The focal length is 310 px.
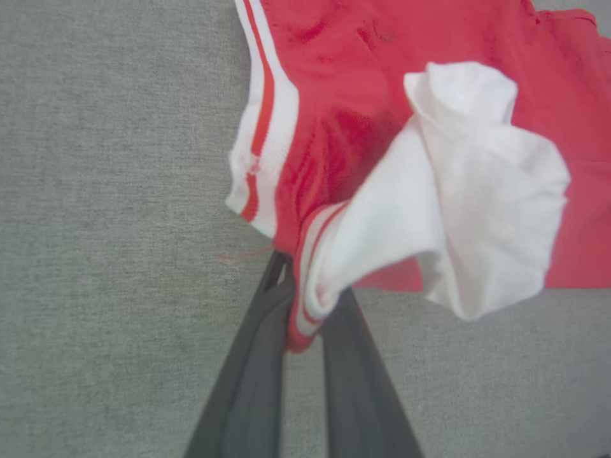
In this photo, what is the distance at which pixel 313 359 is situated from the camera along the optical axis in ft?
0.530

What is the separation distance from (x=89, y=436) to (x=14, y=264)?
82 millimetres

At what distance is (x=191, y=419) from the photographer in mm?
146

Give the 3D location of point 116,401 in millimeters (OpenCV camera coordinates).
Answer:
(-83, 76, 140)

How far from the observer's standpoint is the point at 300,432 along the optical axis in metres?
0.156

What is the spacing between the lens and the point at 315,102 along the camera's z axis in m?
0.153

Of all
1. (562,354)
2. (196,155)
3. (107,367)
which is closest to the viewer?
(107,367)

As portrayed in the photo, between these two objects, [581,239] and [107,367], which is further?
[581,239]

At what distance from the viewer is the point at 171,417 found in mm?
144

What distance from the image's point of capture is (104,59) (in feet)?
0.543

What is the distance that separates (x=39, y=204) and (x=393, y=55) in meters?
0.210

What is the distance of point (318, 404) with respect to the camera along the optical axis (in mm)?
160

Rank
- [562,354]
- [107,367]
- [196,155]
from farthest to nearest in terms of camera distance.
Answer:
[562,354] > [196,155] > [107,367]

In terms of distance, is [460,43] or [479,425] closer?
[479,425]

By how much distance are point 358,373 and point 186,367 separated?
0.113 meters

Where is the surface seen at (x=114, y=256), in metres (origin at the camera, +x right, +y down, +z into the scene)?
(-0.089, 0.012, 0.148)

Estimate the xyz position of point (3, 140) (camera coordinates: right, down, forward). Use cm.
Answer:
(-14.5, -4.2, 14.8)

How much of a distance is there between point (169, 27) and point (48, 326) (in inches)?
6.61

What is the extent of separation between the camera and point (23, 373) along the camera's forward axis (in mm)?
134

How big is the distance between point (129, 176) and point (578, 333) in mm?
293

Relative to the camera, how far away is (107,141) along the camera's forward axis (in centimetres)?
15.7

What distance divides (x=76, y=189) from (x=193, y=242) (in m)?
0.059
